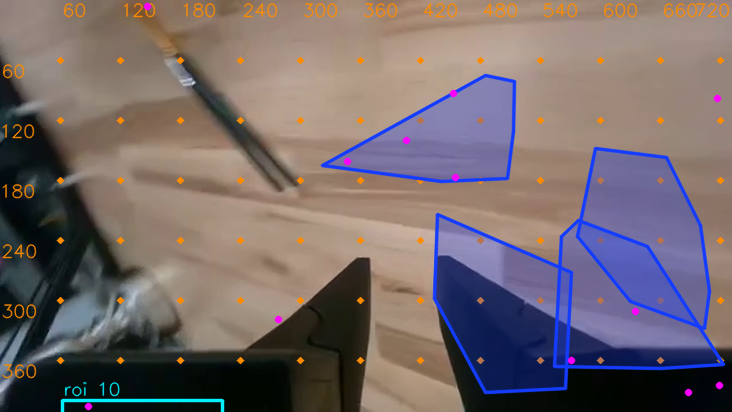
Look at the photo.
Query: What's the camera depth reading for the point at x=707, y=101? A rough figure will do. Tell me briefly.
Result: The point at x=707, y=101 sits about 12 cm away.
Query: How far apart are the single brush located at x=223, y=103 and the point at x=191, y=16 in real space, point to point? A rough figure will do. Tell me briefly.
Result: It comes to 6 cm.
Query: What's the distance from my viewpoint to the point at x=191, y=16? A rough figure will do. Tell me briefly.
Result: It's about 25 cm away.
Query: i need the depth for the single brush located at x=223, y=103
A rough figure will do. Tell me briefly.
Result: The single brush located at x=223, y=103 sits about 27 cm away.
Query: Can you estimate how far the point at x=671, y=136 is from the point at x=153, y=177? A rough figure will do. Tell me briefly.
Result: Somewhere around 44 cm.
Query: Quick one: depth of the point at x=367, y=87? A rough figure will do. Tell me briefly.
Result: Approximately 20 cm.
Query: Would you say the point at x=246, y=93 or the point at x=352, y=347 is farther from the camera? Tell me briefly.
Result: The farther one is the point at x=246, y=93.
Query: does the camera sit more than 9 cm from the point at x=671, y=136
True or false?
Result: true
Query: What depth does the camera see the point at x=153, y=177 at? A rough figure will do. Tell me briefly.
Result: I'd say 40 cm.
